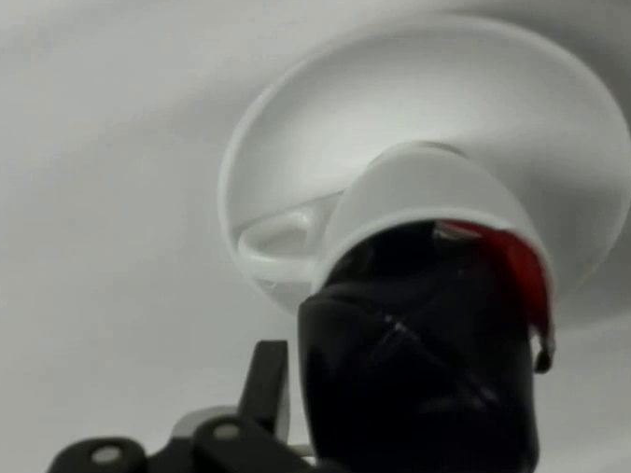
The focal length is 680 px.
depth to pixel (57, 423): 12.2 in
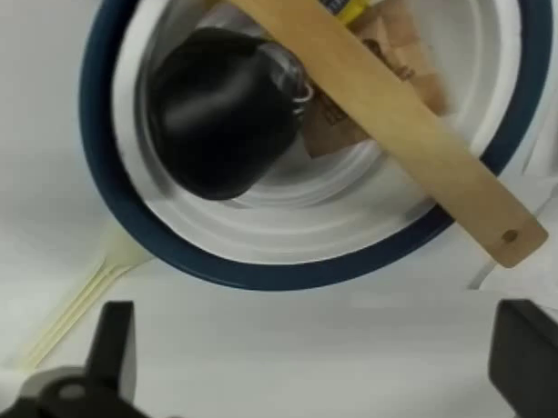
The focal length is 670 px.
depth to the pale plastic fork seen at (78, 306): 14.3 in
